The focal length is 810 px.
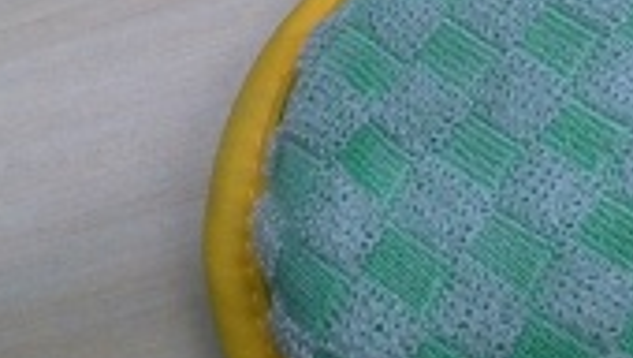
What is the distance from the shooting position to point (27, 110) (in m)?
0.161

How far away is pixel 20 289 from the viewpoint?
5.96 inches

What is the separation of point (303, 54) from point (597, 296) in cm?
6.0

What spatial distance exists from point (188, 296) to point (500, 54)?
0.233ft

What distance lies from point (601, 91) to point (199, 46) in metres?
0.079

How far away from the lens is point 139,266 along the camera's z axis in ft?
0.500

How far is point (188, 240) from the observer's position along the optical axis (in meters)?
0.154

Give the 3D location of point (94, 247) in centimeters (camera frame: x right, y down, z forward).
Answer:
(-4.3, 1.3, 15.4)

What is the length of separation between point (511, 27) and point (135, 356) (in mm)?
88

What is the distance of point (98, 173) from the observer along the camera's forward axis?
15.7 centimetres

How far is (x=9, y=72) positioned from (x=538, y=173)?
106mm

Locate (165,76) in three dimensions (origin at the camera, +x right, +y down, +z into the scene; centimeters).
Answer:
(-3.1, -2.1, 16.3)

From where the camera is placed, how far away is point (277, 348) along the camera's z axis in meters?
0.131

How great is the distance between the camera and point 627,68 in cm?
12.8

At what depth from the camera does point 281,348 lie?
0.128m

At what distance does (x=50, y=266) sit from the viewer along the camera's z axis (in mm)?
152

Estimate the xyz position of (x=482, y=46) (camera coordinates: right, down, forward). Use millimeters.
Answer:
(26, -21, 131)

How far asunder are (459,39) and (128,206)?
0.070 m
